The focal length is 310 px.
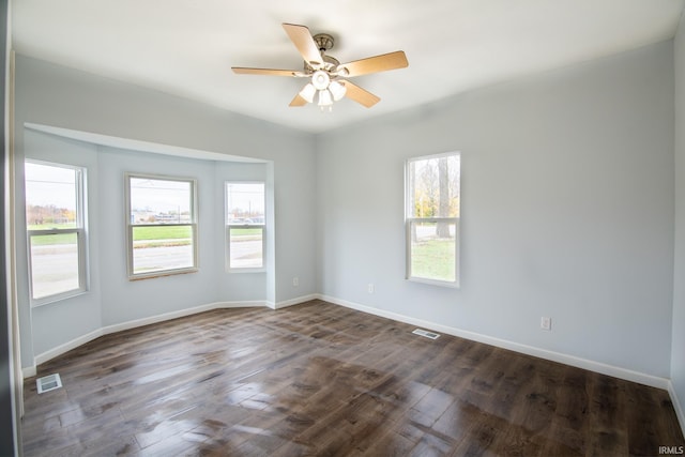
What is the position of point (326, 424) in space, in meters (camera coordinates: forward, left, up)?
(2.12, 0.11, -1.34)

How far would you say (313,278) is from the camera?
17.2 ft

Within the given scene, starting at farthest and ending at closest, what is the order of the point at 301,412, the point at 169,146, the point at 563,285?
1. the point at 169,146
2. the point at 563,285
3. the point at 301,412

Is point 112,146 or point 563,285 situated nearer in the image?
point 563,285

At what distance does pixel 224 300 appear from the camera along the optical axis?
4844 mm

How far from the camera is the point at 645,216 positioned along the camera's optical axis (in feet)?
8.26

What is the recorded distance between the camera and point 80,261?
3.49 meters

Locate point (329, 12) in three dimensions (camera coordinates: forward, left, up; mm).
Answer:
(2098, 90, 1461)

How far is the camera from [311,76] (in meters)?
2.42

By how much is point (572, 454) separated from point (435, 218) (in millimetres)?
2456

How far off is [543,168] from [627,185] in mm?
638

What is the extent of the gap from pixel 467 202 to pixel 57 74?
165 inches

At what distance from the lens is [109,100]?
3111mm

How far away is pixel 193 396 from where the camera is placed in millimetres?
2453

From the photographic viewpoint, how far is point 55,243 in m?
3.22

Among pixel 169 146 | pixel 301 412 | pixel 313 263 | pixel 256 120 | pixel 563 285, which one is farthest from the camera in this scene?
pixel 313 263

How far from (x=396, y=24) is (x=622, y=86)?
6.59ft

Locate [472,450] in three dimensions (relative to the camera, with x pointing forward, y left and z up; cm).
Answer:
(188, -79, -134)

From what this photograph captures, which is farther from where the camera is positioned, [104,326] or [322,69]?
[104,326]

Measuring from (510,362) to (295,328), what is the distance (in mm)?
2398

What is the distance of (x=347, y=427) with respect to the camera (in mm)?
2088

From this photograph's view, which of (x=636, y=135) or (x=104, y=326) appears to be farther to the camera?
(x=104, y=326)

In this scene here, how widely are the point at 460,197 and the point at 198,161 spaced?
11.9 ft
